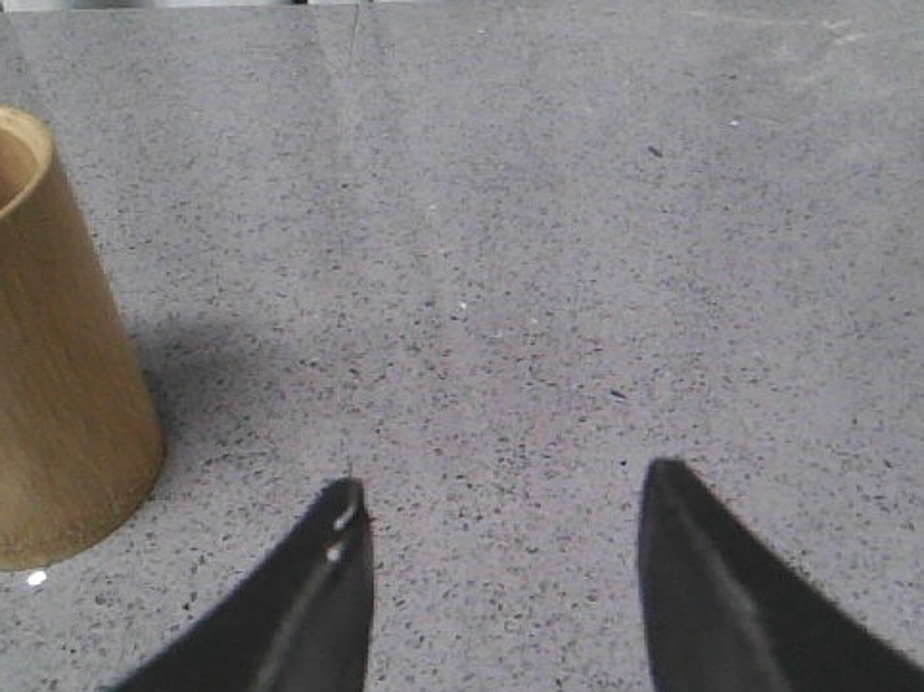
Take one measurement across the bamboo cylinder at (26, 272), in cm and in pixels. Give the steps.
True size: about 14.4 cm
Edges: (26, 114), (26, 566)
Size in pixels = 566 - 114 = 452 px
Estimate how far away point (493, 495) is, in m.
0.33
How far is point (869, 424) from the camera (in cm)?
35.5
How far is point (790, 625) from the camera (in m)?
0.08
